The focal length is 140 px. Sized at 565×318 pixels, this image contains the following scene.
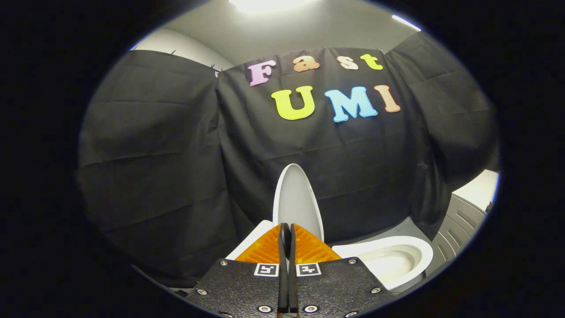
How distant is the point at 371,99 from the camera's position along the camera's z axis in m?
0.901

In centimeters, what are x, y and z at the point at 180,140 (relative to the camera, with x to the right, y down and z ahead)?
(-67.5, -17.2, 71.2)

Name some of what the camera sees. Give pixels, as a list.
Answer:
- grey ribbed panel (459, 227)
- white toilet lid (295, 198)

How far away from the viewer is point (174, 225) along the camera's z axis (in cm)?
55.0

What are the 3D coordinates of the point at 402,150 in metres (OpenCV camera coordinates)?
(0.932, -0.134, 0.911)

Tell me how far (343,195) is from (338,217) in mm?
224

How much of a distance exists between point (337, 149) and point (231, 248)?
1162mm

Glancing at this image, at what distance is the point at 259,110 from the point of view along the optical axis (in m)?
1.009

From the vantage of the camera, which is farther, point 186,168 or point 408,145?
point 408,145

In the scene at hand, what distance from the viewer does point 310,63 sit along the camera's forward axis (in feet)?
3.069

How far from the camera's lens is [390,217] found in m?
0.999

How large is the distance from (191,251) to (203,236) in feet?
0.516

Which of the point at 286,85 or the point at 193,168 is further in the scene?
the point at 286,85

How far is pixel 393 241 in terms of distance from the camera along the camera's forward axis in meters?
0.396

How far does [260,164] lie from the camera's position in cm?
103.8

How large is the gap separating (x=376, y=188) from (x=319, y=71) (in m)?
1.174

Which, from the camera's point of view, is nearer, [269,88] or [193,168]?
[193,168]

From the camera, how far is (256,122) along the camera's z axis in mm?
1018
